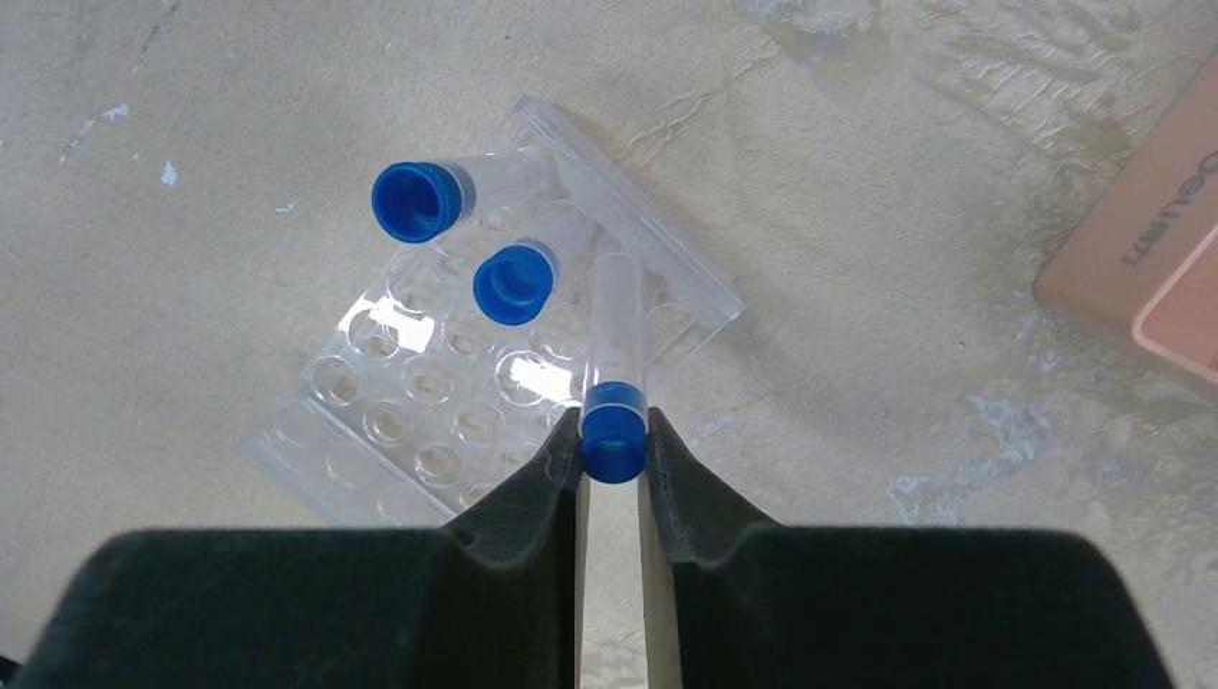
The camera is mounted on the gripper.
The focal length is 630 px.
How far from the camera would you say the blue cap located at (417, 190) is? [cm]
around 11.2 centimeters
3.6 centimeters: is the blue cap located at (417, 190) wider than that?
no
